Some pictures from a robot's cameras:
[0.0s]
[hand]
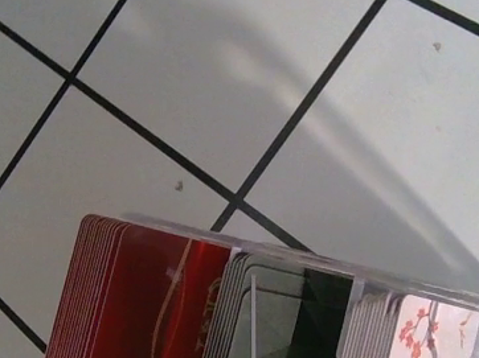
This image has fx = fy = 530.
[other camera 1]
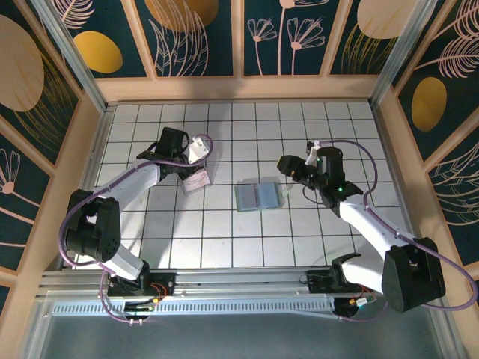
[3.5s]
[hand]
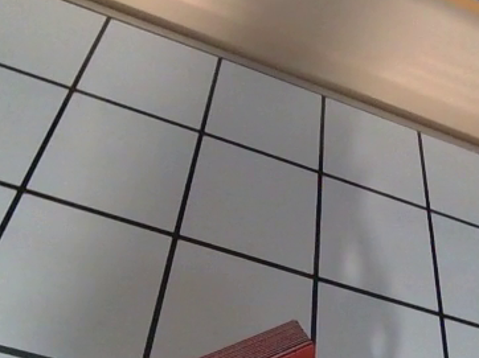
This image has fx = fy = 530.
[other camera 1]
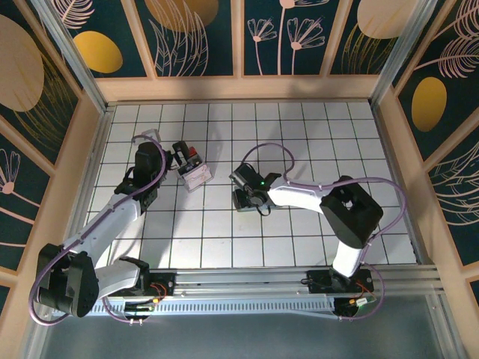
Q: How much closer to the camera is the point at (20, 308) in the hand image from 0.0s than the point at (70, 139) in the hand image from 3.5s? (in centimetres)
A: 13.6
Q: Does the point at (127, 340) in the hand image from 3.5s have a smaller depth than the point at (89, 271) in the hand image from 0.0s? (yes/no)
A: No.
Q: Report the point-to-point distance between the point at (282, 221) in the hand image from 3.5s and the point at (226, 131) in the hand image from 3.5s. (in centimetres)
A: 8.8
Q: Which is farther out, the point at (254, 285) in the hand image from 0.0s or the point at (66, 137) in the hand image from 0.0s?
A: point at (66, 137) in the hand image from 0.0s
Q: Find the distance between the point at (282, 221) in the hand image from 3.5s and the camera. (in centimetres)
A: 37.6
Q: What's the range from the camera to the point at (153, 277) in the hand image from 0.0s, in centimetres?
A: 13.2
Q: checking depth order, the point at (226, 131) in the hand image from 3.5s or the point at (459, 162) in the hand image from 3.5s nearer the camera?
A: point at (226, 131) in the hand image from 3.5s
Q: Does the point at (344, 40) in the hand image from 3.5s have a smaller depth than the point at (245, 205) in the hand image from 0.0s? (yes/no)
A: No.
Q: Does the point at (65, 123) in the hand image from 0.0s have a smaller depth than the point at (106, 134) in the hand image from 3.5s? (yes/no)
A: Yes.
